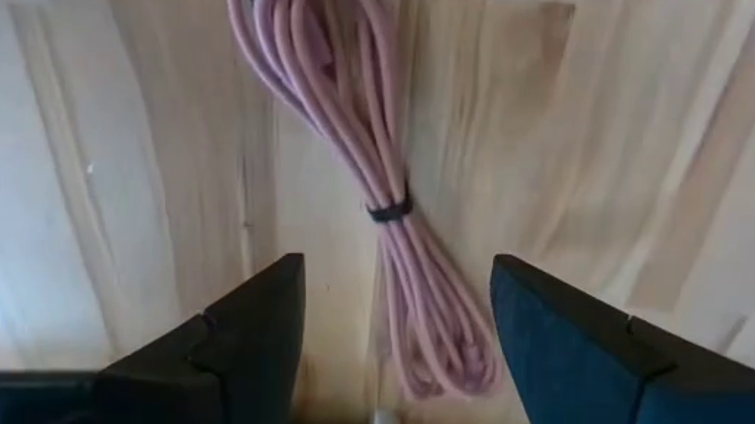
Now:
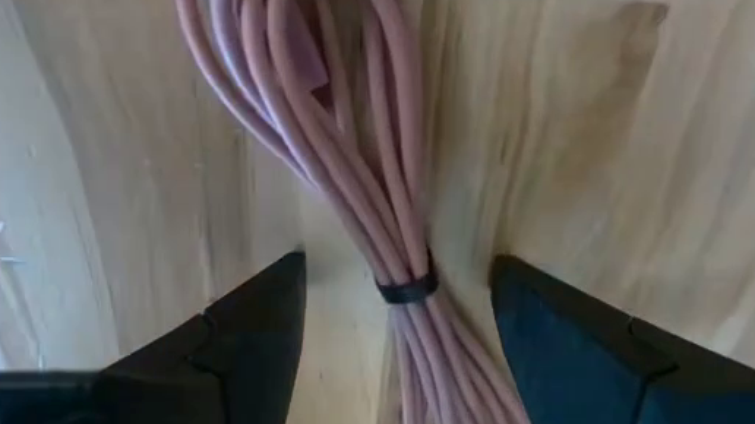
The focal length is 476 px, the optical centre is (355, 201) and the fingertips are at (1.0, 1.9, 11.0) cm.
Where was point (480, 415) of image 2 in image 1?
[449, 319]
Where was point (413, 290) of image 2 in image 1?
[394, 211]
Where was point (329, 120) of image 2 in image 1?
[334, 90]
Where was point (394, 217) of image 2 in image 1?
[379, 157]
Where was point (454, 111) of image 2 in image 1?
[424, 80]
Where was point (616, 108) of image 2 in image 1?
[542, 80]
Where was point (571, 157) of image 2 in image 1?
[511, 115]
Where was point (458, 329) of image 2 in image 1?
[430, 246]
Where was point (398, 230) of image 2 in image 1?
[382, 167]
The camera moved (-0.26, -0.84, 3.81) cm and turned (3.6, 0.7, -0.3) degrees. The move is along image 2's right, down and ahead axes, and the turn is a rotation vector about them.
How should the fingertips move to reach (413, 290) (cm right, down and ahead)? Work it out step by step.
Match in image 1: (394, 211)
Lens distortion: small
Without the rotation = (394, 211) rotated by (-3.6, -0.7, 0.3) degrees = (388, 241)
Disparity in y = 241 - 290 = -49 px
Pixels from centre = 241 - 201 = 40 px
Depth = (focal length * move down - pixels from centre * move ahead) / disparity = (476 * (-0.84) - 40 * 3.81) / (-49) = (-399.84 - 152.4) / (-49) = -552.24 / (-49) = 11.3 cm
Right of the camera = (x - centre x) * depth / focal length = (413 - 355) * 11.3 / 476 = 1.4 cm
Down from the camera = (y - centre y) * depth / focal length = (290 - 201) * 11.3 / 476 = 2.1 cm
From the fingertips = (right, down, depth) - fingertips = (1.4, 2.1, 11.3) - (1.0, 1.9, 11.0) = (0.4, 0.2, 0.3) cm
Would closing now pinch that exact spot? yes
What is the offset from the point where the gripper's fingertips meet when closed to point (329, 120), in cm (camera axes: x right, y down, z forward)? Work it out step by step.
Match in image 1: (334, 90)
Lens distortion: small
Without the rotation = (334, 90) rotated by (-3.6, -0.7, 0.3) degrees = (329, 121)
Disparity in y = 121 - 120 = 1 px, too small to triangulate
Depth by eye: about 9.0 cm
Right of the camera = (x - centre x) * depth / focal length = (329 - 355) * 9.0 / 476 = -0.5 cm
Down from the camera = (y - centre y) * depth / focal length = (120 - 201) * 9.0 / 476 = -1.5 cm
From the fingertips = (right, down, depth) - fingertips = (-0.5, -1.5, 9.0) - (1.0, 1.9, 11.0) = (-1.5, -3.4, -2.0) cm
Would closing now pinch that exact spot? no
